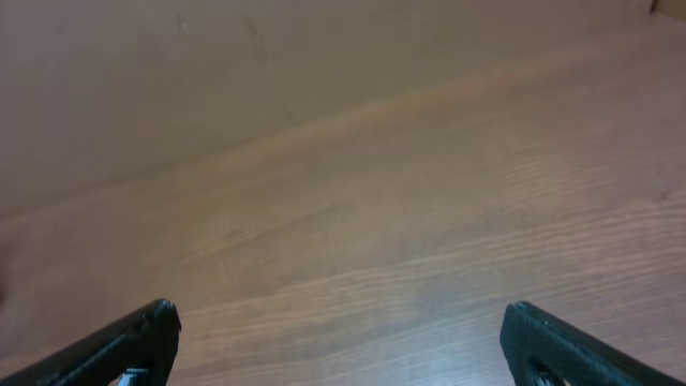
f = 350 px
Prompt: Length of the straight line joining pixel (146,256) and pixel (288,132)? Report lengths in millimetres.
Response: I'd say 333 mm.

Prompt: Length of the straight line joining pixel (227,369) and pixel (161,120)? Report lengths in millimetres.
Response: I'd say 498 mm.

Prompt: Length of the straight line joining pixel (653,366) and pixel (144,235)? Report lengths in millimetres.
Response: I'd say 664 mm.

